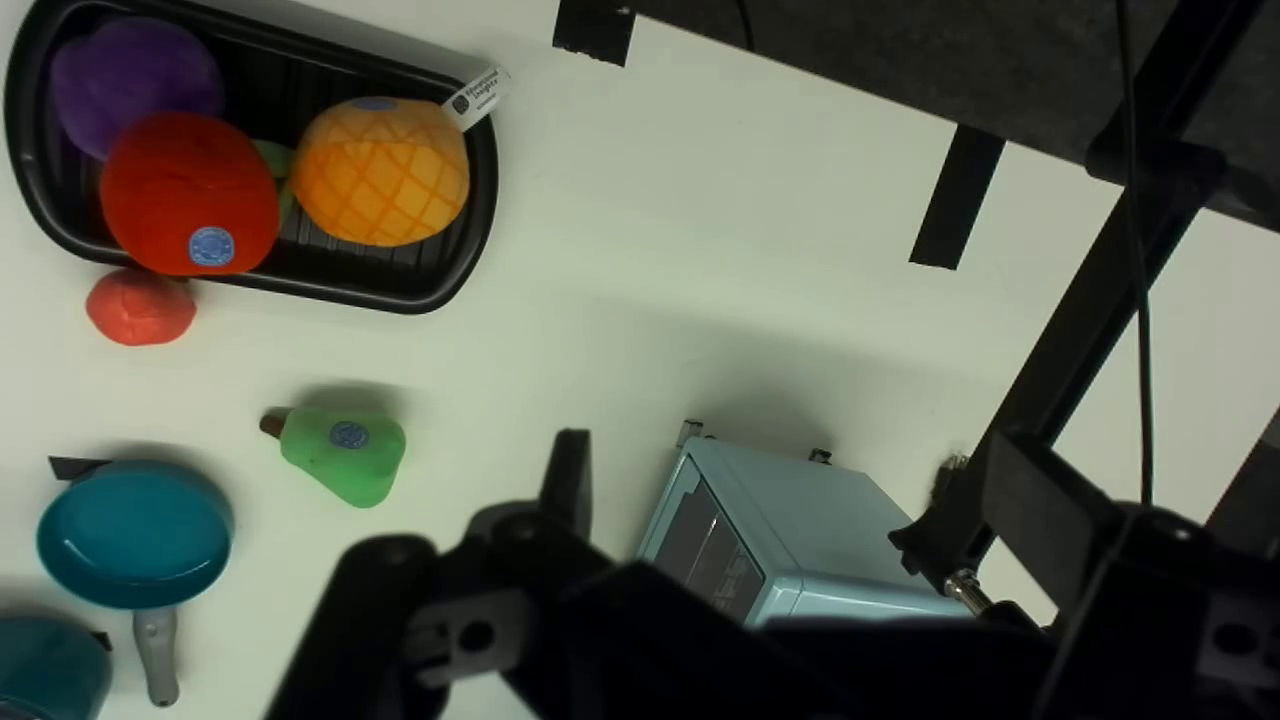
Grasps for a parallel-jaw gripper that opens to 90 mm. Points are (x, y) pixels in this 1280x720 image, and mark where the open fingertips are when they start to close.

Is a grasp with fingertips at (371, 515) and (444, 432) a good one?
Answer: No

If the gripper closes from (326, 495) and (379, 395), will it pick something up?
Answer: Yes

